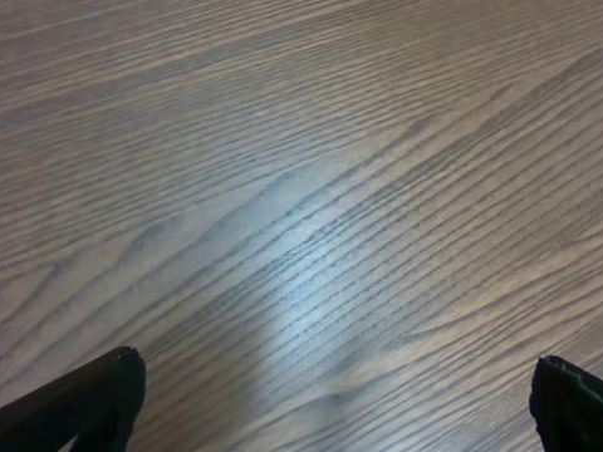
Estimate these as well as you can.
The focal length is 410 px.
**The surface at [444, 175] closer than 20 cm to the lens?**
No.

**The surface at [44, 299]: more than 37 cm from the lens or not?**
No.

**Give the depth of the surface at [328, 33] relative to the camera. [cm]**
27.6 cm.

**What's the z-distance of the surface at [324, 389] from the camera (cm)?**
22.6 cm.

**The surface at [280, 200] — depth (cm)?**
24.7 cm.

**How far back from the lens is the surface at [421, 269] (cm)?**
24.7 cm.

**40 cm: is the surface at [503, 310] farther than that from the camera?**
No.

